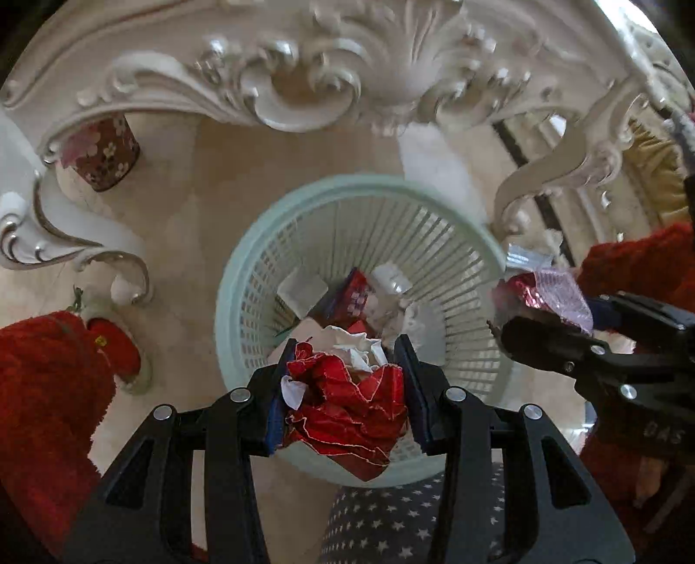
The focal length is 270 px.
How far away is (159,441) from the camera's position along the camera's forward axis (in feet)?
0.161

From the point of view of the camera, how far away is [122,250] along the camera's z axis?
0.250 metres

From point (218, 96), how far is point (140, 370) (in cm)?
40.3

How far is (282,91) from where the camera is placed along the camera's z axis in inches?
5.24

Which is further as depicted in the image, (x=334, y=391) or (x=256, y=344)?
(x=256, y=344)

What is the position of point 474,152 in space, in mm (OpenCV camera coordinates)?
(329, -333, 579)

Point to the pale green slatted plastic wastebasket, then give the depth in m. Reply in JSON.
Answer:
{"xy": [243, 269], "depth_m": 0.182}

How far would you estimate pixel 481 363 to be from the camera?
0.725 feet

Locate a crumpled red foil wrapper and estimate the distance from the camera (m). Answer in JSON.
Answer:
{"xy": [347, 412], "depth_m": 0.078}

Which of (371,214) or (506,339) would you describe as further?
(371,214)

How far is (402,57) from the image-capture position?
0.114 m

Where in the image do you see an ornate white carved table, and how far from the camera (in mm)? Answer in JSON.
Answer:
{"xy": [304, 65], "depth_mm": 116}

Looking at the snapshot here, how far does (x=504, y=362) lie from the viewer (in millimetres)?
196

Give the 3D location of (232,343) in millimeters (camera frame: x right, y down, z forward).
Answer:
(-78, 42, 165)

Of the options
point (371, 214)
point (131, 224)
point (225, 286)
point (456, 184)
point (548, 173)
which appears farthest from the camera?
point (456, 184)

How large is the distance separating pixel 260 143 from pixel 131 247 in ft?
1.126

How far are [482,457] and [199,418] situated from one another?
82mm

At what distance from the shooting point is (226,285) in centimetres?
17.3

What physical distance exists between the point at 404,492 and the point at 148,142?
807 mm

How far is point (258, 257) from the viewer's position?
196 millimetres
